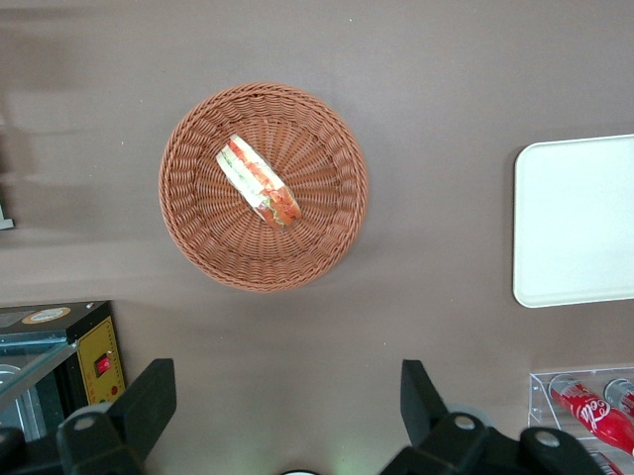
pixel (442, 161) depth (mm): 589
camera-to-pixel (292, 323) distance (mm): 640
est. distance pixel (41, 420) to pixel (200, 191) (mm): 384
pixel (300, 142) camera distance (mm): 569
